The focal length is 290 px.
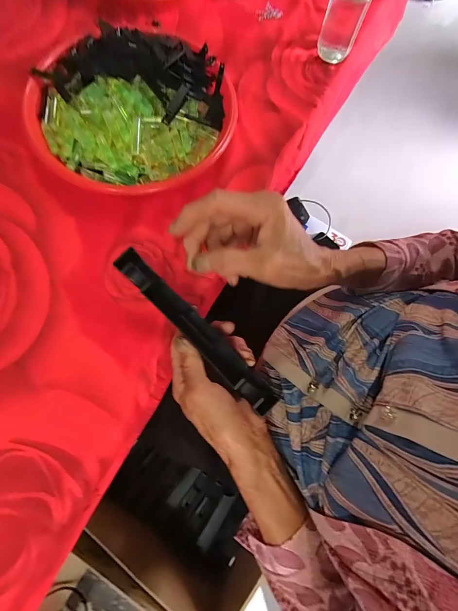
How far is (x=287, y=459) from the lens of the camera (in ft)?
0.954

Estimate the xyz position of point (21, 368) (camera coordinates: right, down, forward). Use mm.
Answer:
(-219, 67, 311)

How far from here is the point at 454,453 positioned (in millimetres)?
159

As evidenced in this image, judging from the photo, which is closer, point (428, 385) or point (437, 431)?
point (437, 431)

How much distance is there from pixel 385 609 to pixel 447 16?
2819 millimetres

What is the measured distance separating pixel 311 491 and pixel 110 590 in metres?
0.519

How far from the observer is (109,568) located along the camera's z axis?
540 mm

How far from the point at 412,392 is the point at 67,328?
32.6 cm

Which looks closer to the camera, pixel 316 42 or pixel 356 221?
pixel 316 42

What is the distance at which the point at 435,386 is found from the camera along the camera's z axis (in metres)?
0.194

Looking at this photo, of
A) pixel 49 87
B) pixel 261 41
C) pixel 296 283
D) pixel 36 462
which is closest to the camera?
pixel 296 283

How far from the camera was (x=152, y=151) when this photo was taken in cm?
35.7

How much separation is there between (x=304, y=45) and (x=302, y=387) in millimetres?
505

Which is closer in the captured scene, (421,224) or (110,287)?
(110,287)

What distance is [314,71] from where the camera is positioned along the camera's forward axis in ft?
1.425

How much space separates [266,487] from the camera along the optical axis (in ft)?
0.846

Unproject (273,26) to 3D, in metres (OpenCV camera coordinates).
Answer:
(0.068, -0.420, 0.444)

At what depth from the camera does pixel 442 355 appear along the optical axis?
0.210 metres

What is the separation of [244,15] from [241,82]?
0.459 feet

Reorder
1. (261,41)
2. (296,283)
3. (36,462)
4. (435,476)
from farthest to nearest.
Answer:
(261,41)
(36,462)
(296,283)
(435,476)

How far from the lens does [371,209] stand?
1.376m

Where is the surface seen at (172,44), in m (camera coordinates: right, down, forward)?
(-0.068, -0.316, 0.357)

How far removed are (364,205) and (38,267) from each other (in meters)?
1.393
